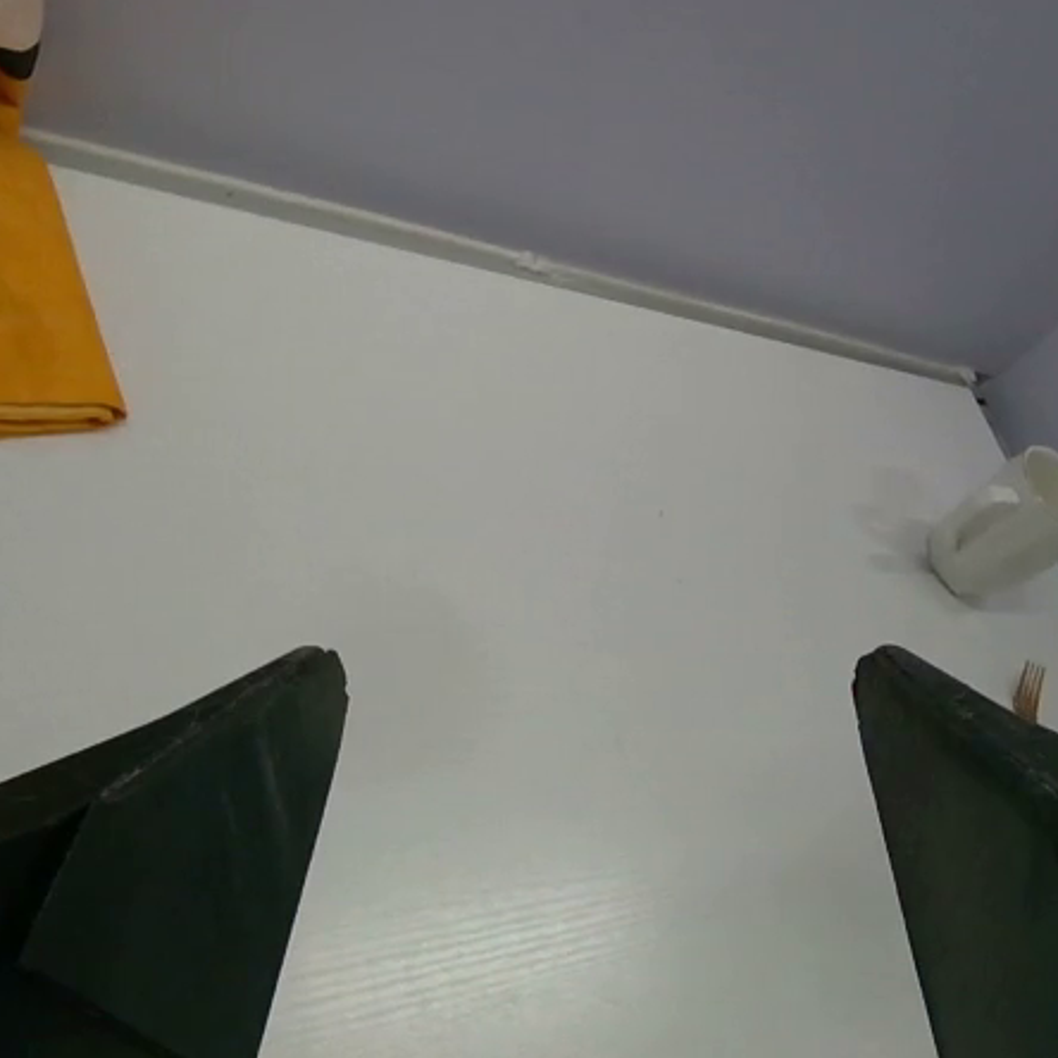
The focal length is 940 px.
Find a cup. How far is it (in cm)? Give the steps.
Position in the image: (1035, 518)
Edge pixels: (987, 482), (1037, 572)
Apparent size = √((1037 − 987)² + (572 − 482)²) = 103 px
Physical size ≈ 7.9 cm
Distance = focal length × physical size ÷ apparent size = 940 × 7.9 ÷ 103 = 72.1 cm
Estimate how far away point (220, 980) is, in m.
0.10
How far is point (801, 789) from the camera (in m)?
0.55
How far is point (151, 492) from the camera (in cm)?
43.1
